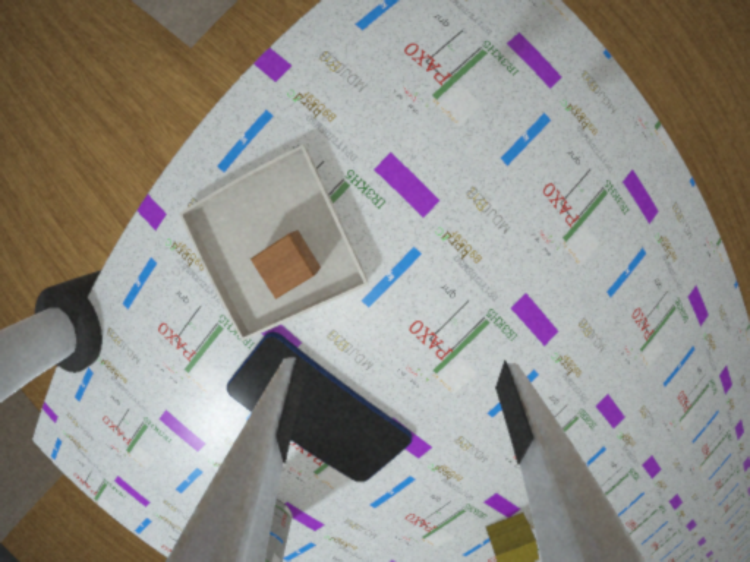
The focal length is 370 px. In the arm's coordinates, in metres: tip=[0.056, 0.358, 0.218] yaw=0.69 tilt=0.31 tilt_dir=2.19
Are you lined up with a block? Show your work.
Block: pixel (286, 264)
Going straight down, the gripper lands at: (382, 275)
Gap right in the image ≈ -0.065 m
Gap up in the image ≈ 0.014 m
Image right, in the arm's axes = (cos(yaw), sin(yaw)) = (cos(0.69), sin(0.69)) = (0.771, 0.637)
Image up, in the arm's axes = (-sin(yaw), cos(yaw)) = (-0.637, 0.771)
Move = gap right × image right + gap up × image up = -0.065 × (0.771, 0.637) + 0.014 × (-0.637, 0.771) = (-0.059, -0.031) m
Goal = tip + move = (0.056, 0.358) + (-0.059, -0.031) = (-0.003, 0.327) m
Distance to move = √((-0.059)² + (-0.031)²) = 0.067 m
Lined up (within 0.02 m)? 0.067 ≥ 0.02, so no
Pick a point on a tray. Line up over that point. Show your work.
Tray: pixel (258, 226)
Going straight down, the gripper lands at: (382, 275)
Gap right in the image ≈ -0.094 m
Gap up in the image ≈ 0.036 m
Image right, in the arm's axes = (cos(yaw), sin(yaw)) = (cos(0.69), sin(0.69)) = (0.771, 0.637)
Image up, in the arm's axes = (-sin(yaw), cos(yaw)) = (-0.637, 0.771)
Move = gap right × image right + gap up × image up = -0.094 × (0.771, 0.637) + 0.036 × (-0.637, 0.771) = (-0.095, -0.032) m
Goal = tip + move = (0.056, 0.358) + (-0.095, -0.032) = (-0.039, 0.326) m
Distance to move = √((-0.095)² + (-0.032)²) = 0.100 m
Lined up before the move (within 0.02 m)? 0.100 ≥ 0.02, so no
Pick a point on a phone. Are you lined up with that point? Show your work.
Phone: pixel (324, 411)
Going straight down, the gripper lands at: (382, 275)
Gap right in the image ≈ -0.044 m
Gap up in the image ≈ -0.116 m
Image right, in the arm's axes = (cos(yaw), sin(yaw)) = (cos(0.69), sin(0.69)) = (0.771, 0.637)
Image up, in the arm's axes = (-sin(yaw), cos(yaw)) = (-0.637, 0.771)
Move = gap right × image right + gap up × image up = -0.044 × (0.771, 0.637) + (-0.116) × (-0.637, 0.771) = (0.040, -0.117) m
Goal = tip + move = (0.056, 0.358) + (0.040, -0.117) = (0.096, 0.241) m
Distance to move = √(0.040² + (-0.117)²) = 0.124 m
Lined up (within 0.02 m)? 0.124 ≥ 0.02, so no
